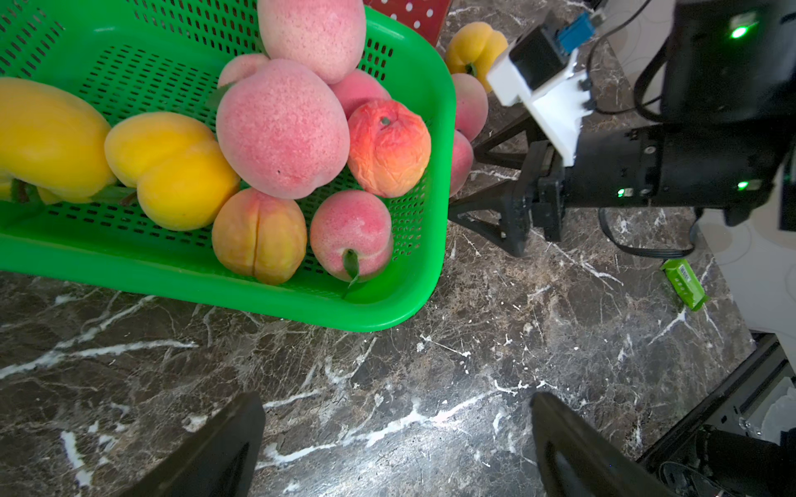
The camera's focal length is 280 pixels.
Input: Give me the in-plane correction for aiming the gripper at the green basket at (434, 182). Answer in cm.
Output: right 3.4; up 2.8
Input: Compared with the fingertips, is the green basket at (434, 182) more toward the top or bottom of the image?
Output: top
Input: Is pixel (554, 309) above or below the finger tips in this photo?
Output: above
